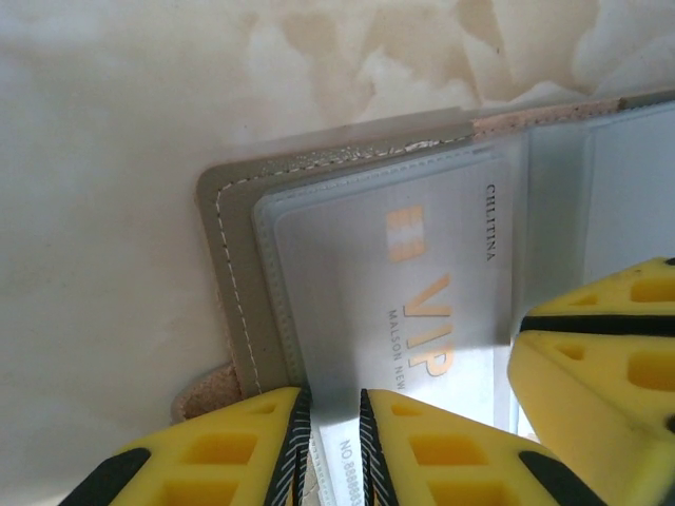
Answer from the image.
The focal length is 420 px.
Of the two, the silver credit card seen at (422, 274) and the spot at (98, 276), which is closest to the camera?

spot at (98, 276)

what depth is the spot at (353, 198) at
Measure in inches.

3.2

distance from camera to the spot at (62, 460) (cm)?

8.0

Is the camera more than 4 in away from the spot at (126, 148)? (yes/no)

No

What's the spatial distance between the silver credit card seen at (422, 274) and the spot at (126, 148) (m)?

0.064

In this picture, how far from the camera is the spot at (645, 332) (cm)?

8.2

